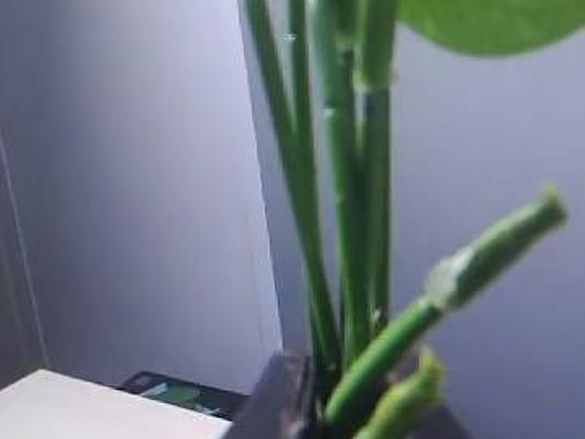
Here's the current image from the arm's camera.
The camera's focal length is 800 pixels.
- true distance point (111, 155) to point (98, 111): 64 millimetres
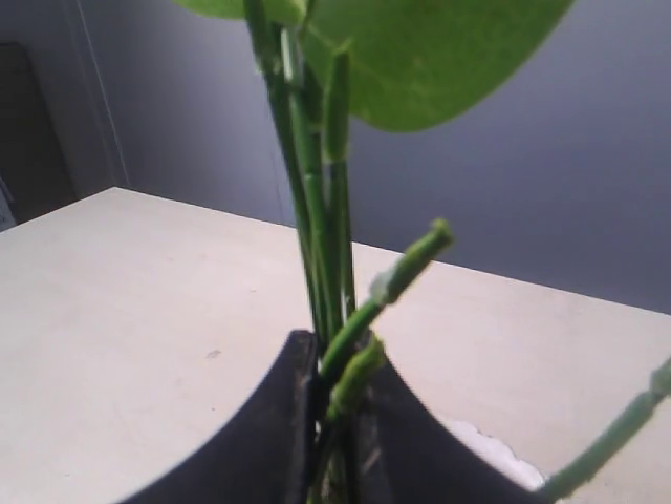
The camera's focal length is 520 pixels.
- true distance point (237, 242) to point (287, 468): 619 millimetres
